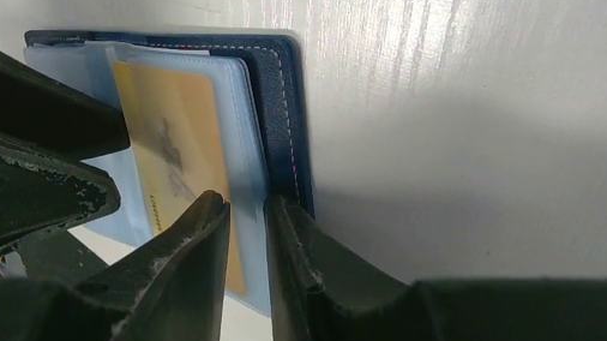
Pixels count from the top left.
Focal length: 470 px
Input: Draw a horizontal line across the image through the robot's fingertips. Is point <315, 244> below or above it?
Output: below
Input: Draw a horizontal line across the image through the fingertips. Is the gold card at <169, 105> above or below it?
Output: above
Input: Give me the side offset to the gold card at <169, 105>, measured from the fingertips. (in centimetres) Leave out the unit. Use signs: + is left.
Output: 2.7
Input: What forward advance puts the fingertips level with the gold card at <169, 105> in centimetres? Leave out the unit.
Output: 3.0
